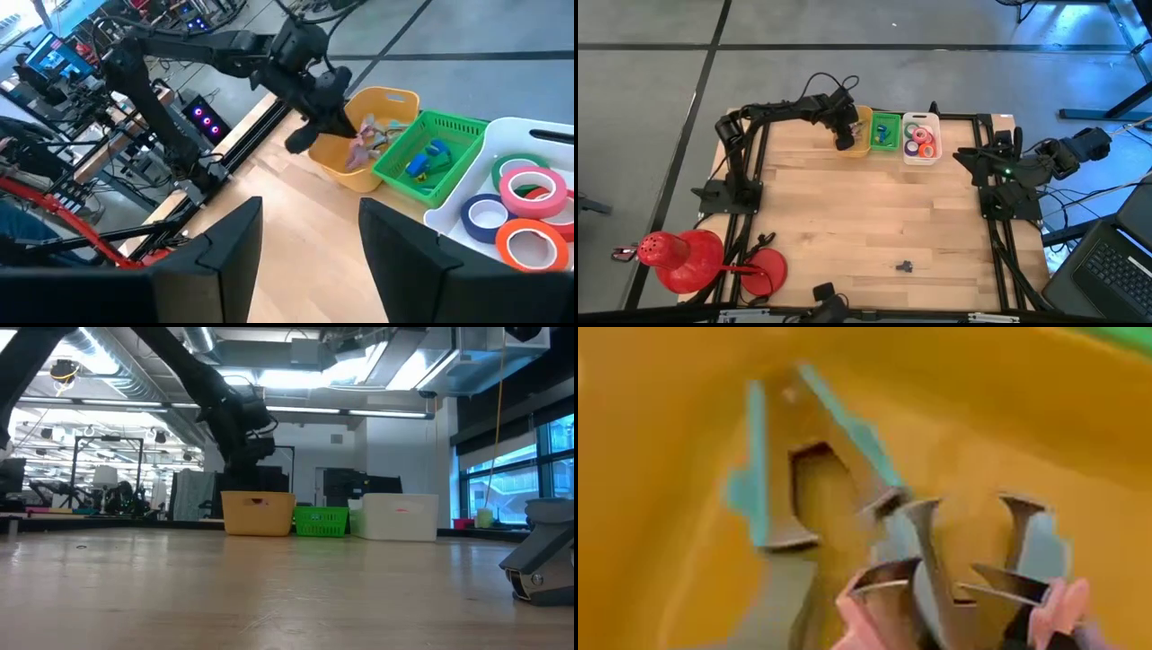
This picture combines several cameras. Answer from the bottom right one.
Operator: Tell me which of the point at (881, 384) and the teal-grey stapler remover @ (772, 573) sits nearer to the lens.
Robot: the teal-grey stapler remover @ (772, 573)
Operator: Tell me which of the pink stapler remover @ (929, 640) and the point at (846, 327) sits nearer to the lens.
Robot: the pink stapler remover @ (929, 640)
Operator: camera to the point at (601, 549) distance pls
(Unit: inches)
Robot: 6.3 inches
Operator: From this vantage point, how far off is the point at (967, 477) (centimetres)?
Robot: 17.9 centimetres
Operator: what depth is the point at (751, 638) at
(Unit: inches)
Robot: 5.7 inches
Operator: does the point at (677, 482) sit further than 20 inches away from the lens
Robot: nope
